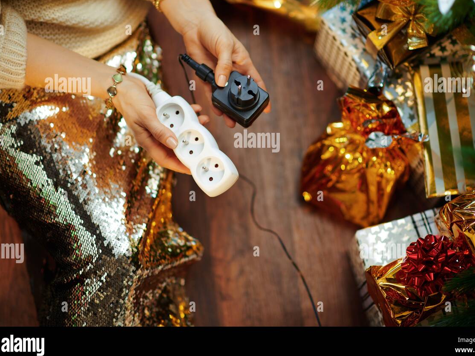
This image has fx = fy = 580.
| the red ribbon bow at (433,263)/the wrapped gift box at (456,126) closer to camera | red ribbon bow |
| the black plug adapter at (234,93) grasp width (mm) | 64 |
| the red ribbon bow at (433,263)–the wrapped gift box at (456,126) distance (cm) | 25.5 |
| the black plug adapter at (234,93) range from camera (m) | 0.828 |
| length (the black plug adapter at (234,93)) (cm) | 14.1 |
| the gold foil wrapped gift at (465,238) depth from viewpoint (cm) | 81.6 |
